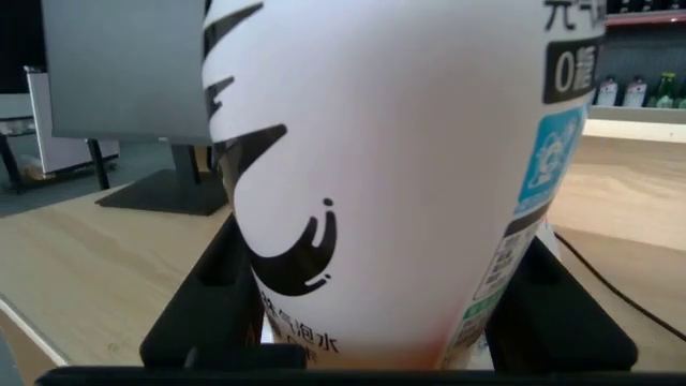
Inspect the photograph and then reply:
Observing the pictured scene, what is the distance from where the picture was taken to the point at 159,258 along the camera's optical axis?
19.17 inches

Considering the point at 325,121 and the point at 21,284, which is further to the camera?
the point at 21,284

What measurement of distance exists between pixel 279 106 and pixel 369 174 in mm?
17

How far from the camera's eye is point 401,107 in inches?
1.98

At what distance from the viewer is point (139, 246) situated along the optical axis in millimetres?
524

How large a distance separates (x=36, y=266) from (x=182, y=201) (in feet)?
0.71

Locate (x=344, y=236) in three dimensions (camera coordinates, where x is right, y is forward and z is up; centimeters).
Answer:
(0.1, 6.1, -0.8)

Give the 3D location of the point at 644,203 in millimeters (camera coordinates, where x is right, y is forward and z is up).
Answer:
(408, 463, -14)

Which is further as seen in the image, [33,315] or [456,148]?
[33,315]

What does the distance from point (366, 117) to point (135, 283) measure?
488mm

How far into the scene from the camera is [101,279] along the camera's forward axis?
0.46m

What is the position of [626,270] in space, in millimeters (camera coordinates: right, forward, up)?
(343, 414, -94)

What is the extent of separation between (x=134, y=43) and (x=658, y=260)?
80.8 cm

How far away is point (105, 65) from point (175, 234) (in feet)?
1.01

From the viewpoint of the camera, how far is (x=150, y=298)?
16.36 inches

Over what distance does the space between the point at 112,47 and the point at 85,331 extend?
1.466 feet

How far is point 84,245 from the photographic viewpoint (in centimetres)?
53.7

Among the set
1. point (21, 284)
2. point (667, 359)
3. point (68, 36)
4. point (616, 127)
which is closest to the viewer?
point (667, 359)

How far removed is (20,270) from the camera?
478 millimetres

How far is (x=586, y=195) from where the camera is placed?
495mm

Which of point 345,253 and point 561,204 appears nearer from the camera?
point 345,253

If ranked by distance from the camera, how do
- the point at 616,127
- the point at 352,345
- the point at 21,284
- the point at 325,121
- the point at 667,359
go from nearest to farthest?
the point at 325,121 < the point at 352,345 < the point at 667,359 < the point at 616,127 < the point at 21,284

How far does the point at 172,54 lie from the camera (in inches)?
21.59
